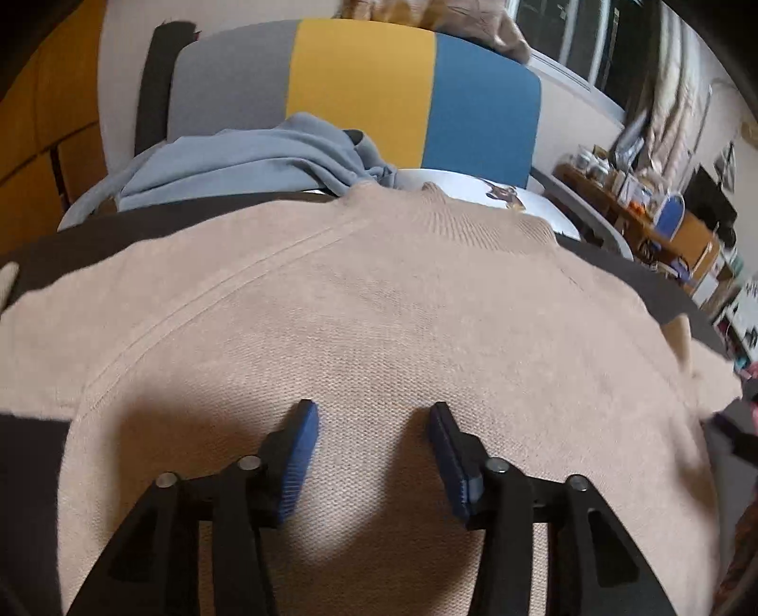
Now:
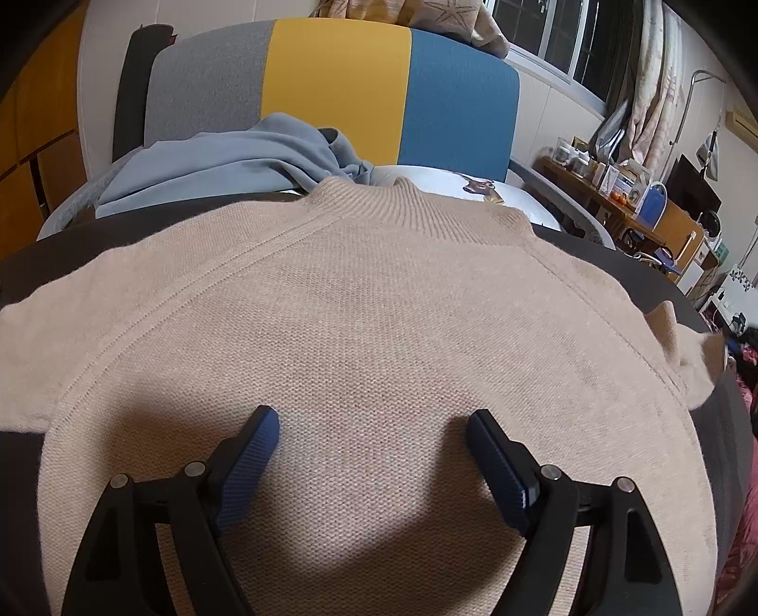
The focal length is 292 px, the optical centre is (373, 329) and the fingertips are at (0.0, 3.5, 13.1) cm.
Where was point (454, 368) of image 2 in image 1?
[483, 371]
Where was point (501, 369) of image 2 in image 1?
[527, 374]
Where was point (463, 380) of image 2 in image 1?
[492, 382]
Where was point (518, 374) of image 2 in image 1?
[542, 379]
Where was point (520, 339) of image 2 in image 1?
[544, 346]
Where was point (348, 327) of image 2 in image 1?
[385, 328]
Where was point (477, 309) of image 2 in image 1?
[505, 316]
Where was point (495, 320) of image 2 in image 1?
[521, 327]
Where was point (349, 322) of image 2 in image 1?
[386, 323]
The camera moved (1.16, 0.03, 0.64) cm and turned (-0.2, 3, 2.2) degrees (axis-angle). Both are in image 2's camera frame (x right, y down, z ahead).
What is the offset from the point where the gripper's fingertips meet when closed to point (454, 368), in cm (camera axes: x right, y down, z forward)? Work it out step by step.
Match in image 1: (483, 371)
Lens distortion: too large to triangulate
Estimated depth ≈ 14.2 cm
Right of the camera = (x − centre x) × depth ÷ focal length = (454 − 373) × 14.2 ÷ 292 = 3.9 cm
Down from the camera = (y − centre y) × depth ÷ focal length = (368 − 329) × 14.2 ÷ 292 = 1.9 cm
From the fingertips = (right, down, depth) − fingertips = (3.9, 1.9, 14.2) − (0.0, 3.5, 13.1) = (3.9, -1.6, 1.1) cm
Is that point where the fingertips would close? maybe
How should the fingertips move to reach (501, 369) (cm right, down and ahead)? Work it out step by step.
Match in image 1: (527, 374)
Lens distortion: too large to triangulate
Estimated depth ≈ 14.5 cm
Right of the camera ≈ 6.9 cm
Down from the camera ≈ 2.2 cm
From the fingertips = (right, down, depth) − fingertips = (6.9, 2.2, 14.5) − (0.0, 3.5, 13.1) = (6.9, -1.3, 1.4) cm
Is that point where the fingertips would close? no
